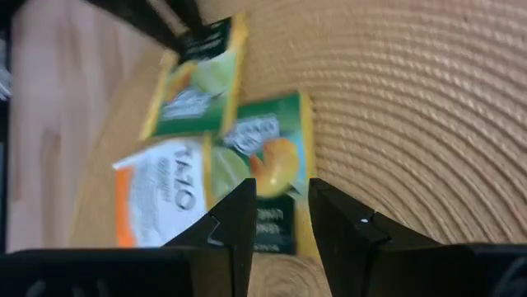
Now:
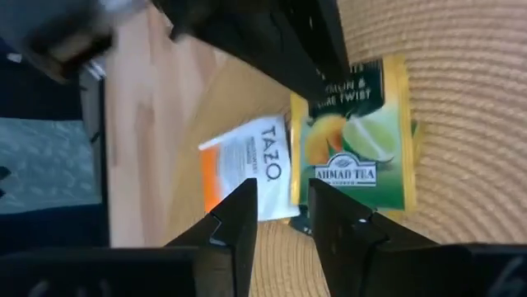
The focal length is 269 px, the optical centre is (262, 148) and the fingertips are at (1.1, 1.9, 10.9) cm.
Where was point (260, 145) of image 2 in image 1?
[173, 168]
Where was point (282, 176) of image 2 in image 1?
[195, 207]
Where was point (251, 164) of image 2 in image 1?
[161, 189]
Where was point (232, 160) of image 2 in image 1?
[145, 183]
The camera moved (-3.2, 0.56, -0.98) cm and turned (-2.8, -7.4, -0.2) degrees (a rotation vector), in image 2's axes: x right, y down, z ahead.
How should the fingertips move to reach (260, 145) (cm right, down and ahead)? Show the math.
In image 1: (173, 168)
Lens distortion: small
With the camera's turn undone = (173, 168) rotated by (2.8, 7.4, 0.2) degrees = (210, 154)
Disparity in x = 210 - 260 = -50 px
Pixels from centre = 210 - 262 = -52 px
Depth = (focal length * move right - pixels from centre * move ahead) / disparity = (269 * (-3.2) - (-52) * (-0.98)) / (-50) = (-860.8 - 50.96) / (-50) = -911.76 / (-50) = 18.2 cm
Right of the camera = (x - centre x) * depth / focal length = (260 - 262) * 18.2 / 269 = -0.1 cm
Down from the camera = (y - centre y) * depth / focal length = (145 - 148) * 18.2 / 269 = -0.2 cm
From the fingertips = (right, down, depth) - fingertips = (-0.1, -0.2, 18.2) - (1.1, 1.9, 10.9) = (-1.2, -2.1, 7.3) cm
If I closed now, would that point be between the fingertips? no
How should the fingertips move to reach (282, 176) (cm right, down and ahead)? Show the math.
In image 1: (195, 207)
Lens distortion: small
With the camera's turn undone = (195, 207) rotated by (2.8, 7.4, 0.2) degrees = (231, 192)
Disparity in x = 231 - 282 = -51 px
Pixels from centre = 231 - 262 = -31 px
Depth = (focal length * move right - pixels from centre * move ahead) / disparity = (269 * (-3.2) - (-31) * (-0.98)) / (-51) = (-860.8 - 30.38) / (-51) = -891.18 / (-51) = 17.5 cm
Right of the camera = (x - centre x) * depth / focal length = (282 - 262) * 17.5 / 269 = 1.3 cm
Down from the camera = (y - centre y) * depth / focal length = (176 - 148) * 17.5 / 269 = 1.8 cm
From the fingertips = (right, down, depth) - fingertips = (1.3, 1.8, 17.5) - (1.1, 1.9, 10.9) = (0.2, -0.1, 6.6) cm
If I closed now, would that point be between the fingertips? no
